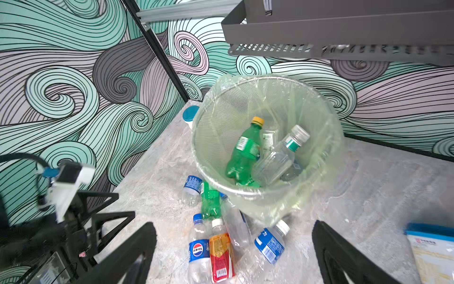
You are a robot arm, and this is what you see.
Q1. How far must I translate sideways so my jaws align with the green yellow-capped bottle at pixel (x=244, y=152) (inches)? Digits only. Use signs: + is right.
A1. +1.2

Q2. What's the remaining forward stroke to the green yellow-capped bottle at pixel (x=244, y=152) (inches)? Digits only.
A2. 11.1

